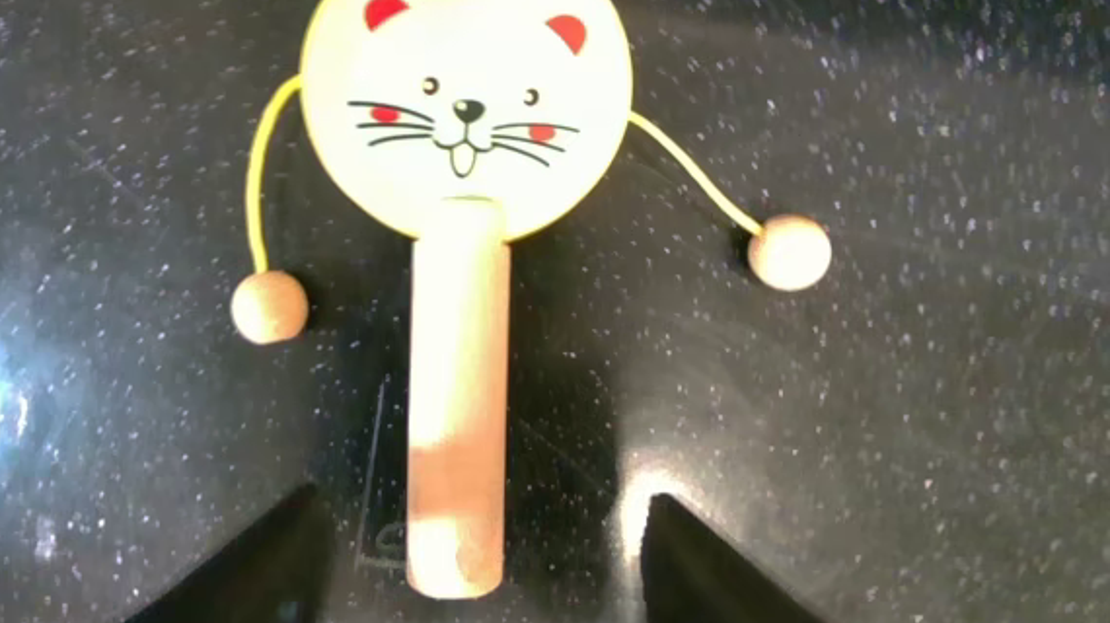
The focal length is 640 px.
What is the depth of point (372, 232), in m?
0.106
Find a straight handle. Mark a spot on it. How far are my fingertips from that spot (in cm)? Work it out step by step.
Where the fingertips would meet: pixel (485, 500), depth ≈ 9.9 cm
Straight handle: pixel (456, 433), depth ≈ 8.5 cm
Forward = object depth − fingertip depth = 8.5 − 9.9 = -1.4 cm
Right of the fingertips ≈ -0.4 cm
Down from the fingertips ≈ -1.3 cm
Straight-line distance = √(forward² + right² + down²) = √((-1.4)² + (-0.4)² + (-1.3)²) = 2.0 cm
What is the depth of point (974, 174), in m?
0.109
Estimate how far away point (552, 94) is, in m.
0.085
